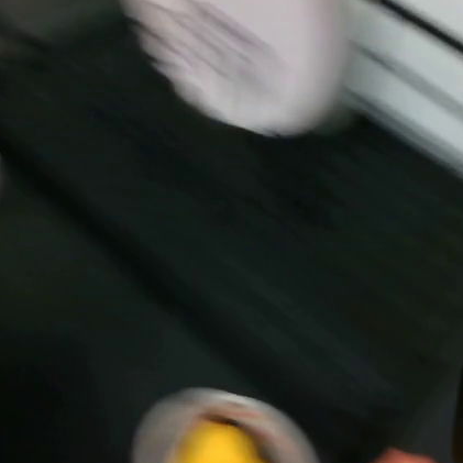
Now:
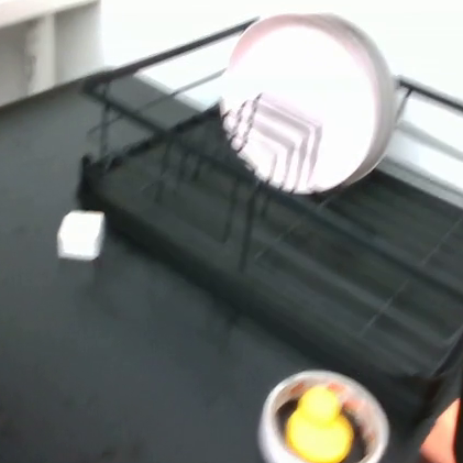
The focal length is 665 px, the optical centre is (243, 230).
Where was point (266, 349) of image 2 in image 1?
[165, 352]
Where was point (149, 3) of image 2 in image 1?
out of view
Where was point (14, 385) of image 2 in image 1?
out of view
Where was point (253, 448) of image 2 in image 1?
out of view
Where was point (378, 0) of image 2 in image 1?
out of view
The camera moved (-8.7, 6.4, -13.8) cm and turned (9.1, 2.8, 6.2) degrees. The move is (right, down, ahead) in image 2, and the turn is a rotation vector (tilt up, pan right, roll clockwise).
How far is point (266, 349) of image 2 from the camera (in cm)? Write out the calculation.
Match in image 1: (165, 352)
Lens distortion: small
With the camera's turn undone = (165, 352) rotated by (-9.1, -2.8, -6.2) degrees = (148, 477)
Shift in y = 477 − 349 = 128 px
Pixels from centre = 477 − 230 = 247 px
Depth = (focal length × move down − pixels from centre × move ahead) / shift = (665 × 6.4 − 247 × (-13.8)) / 128 = (4256 − (-3408.6)) / 128 = 7664.6 / 128 = 59.9 cm
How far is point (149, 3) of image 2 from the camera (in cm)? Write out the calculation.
Match in image 1: out of view, so can't triangulate
Depth ≈ 98.2 cm
